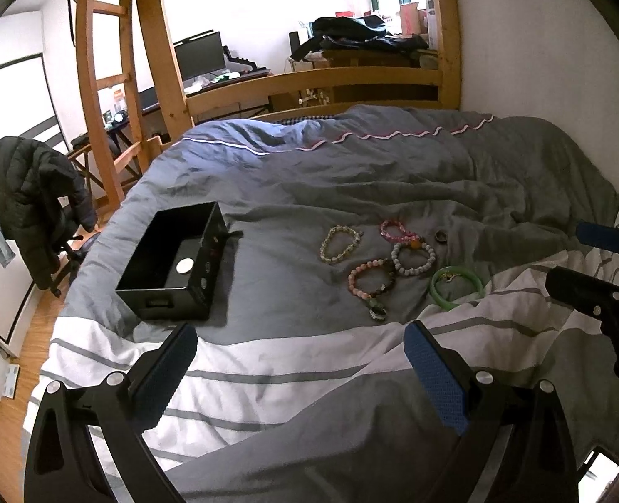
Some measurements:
Query: Where along the depth axis is the surface at (x=421, y=126), counting from the camera? Answer in inches. No need to be exact.
Result: 24
Query: Where along the depth axis is the open black box at (x=176, y=261), counting from the camera? Answer in inches. No need to be exact.
Result: 15
Query: Where along the depth axis is the surface at (x=354, y=338), counting from the camera? Answer in inches. No need to be exact.
Result: 10
Query: Where along the depth axis is the surface at (x=121, y=154), counting from the camera? Answer in inches. No need to be exact.
Result: 25
Query: Where along the depth axis is the surface at (x=258, y=109), counting from the camera? Answer in inches. No need to be exact.
Result: 70
Query: Where along the depth axis is the surface at (x=289, y=278), counting from the camera? Answer in inches. No need to be exact.
Result: 13
Query: Camera distance of the surface at (x=419, y=163)? Answer in inches. No need to be exact.
Result: 19
